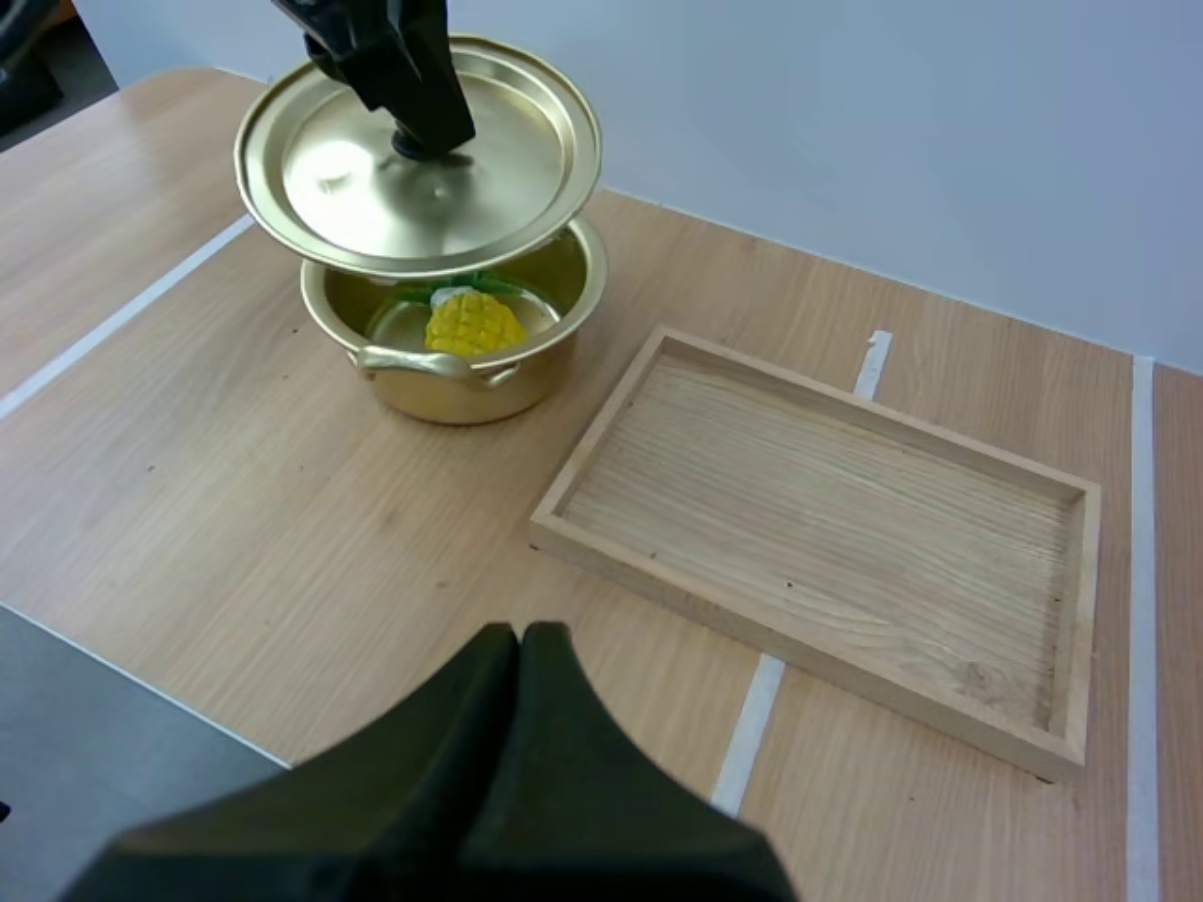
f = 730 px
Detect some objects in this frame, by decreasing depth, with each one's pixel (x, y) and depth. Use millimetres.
- gold pot: [568, 275]; 444 mm
- yellow toy pineapple: [463, 322]; 395 mm
- wooden tray: [944, 579]; 365 mm

